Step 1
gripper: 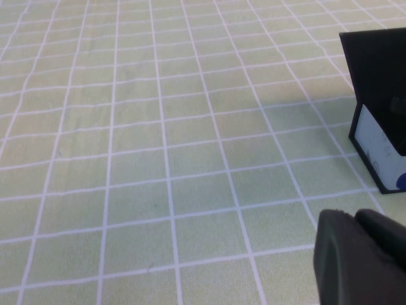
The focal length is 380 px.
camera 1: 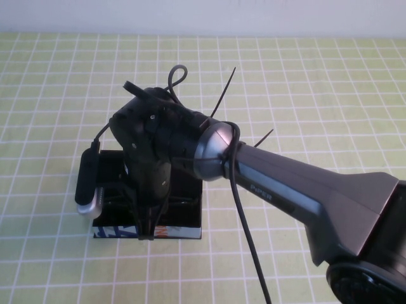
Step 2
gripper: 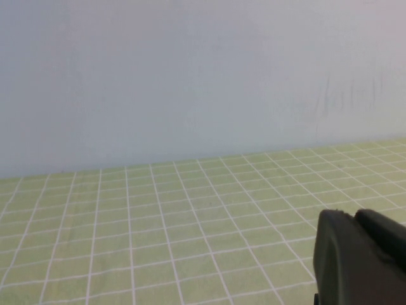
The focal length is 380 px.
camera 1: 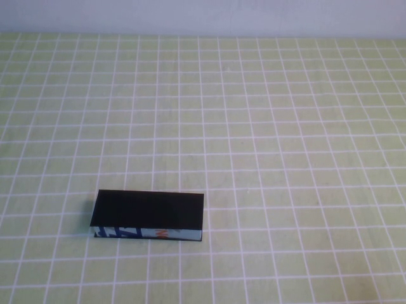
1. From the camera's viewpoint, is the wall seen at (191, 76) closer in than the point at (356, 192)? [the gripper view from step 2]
no
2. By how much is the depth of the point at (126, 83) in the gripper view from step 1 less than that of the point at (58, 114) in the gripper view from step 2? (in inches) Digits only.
11.7
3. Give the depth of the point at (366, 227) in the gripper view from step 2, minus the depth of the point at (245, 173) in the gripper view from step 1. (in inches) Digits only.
-8.2
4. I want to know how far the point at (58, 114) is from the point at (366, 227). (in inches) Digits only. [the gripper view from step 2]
27.5
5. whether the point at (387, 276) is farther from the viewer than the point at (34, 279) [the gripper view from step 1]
no
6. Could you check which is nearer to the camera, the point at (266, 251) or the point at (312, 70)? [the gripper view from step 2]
point at (266, 251)
